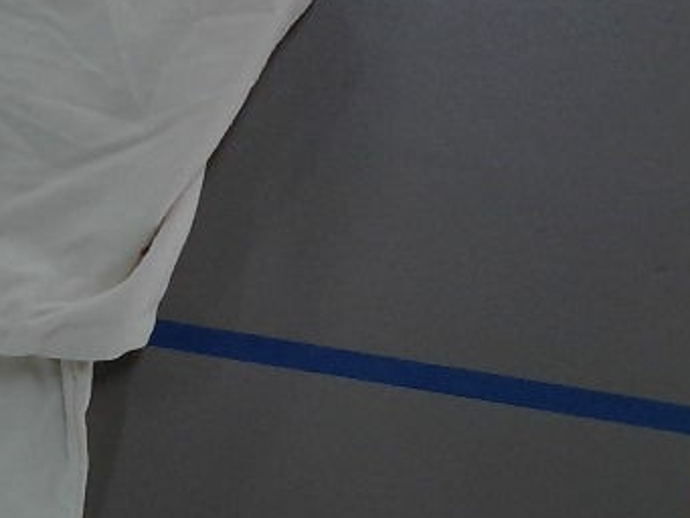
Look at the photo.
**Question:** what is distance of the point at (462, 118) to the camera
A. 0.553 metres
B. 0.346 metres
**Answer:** B. 0.346 metres

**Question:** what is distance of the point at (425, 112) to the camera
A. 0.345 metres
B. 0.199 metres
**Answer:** A. 0.345 metres

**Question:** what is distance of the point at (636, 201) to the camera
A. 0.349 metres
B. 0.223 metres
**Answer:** A. 0.349 metres

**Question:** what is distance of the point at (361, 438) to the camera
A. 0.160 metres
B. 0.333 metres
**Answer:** B. 0.333 metres

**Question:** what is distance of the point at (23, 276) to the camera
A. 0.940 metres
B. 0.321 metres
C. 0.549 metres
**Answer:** B. 0.321 metres

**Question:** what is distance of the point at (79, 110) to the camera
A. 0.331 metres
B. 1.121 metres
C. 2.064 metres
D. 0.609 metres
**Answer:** A. 0.331 metres

